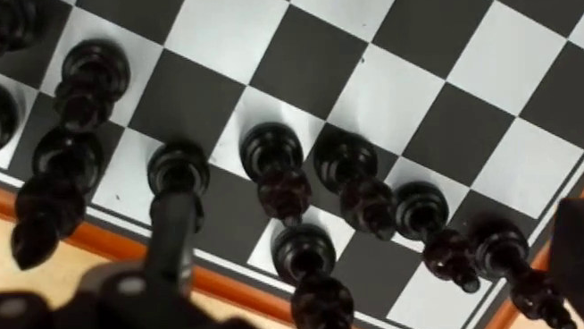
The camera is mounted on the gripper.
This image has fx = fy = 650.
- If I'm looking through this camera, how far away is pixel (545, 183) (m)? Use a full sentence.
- The camera's distance to pixel (545, 183) comes out to 0.315 m.
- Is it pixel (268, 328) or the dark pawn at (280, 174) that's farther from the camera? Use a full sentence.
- Comparing how far pixel (268, 328) and the dark pawn at (280, 174) are from the camera, the farther is pixel (268, 328).
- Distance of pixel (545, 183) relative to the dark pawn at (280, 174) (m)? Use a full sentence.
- The distance from the dark pawn at (280, 174) to pixel (545, 183) is 0.141 m.
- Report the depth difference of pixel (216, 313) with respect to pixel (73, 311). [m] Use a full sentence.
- Measured from the camera, pixel (216, 313) sits behind pixel (73, 311) by 0.218 m.
